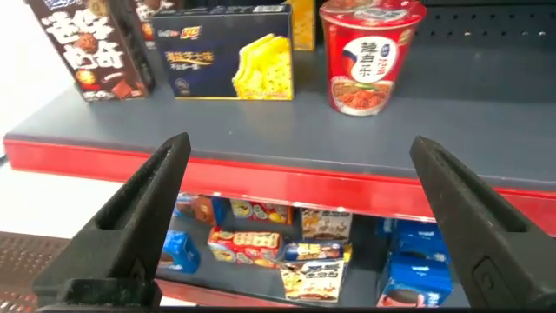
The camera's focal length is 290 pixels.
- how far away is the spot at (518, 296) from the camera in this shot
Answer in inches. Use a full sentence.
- The spot at (518, 296) lies at roughly 2.6 inches from the camera.
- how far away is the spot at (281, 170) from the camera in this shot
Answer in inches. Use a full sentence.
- The spot at (281, 170) lies at roughly 10.5 inches from the camera.
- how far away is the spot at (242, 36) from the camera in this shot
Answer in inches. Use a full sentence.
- The spot at (242, 36) lies at roughly 11.5 inches from the camera.
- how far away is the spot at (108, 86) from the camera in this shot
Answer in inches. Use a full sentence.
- The spot at (108, 86) lies at roughly 14.0 inches from the camera.
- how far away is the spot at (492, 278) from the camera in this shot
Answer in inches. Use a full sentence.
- The spot at (492, 278) lies at roughly 3.0 inches from the camera.
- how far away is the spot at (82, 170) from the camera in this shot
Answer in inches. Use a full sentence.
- The spot at (82, 170) lies at roughly 13.2 inches from the camera.
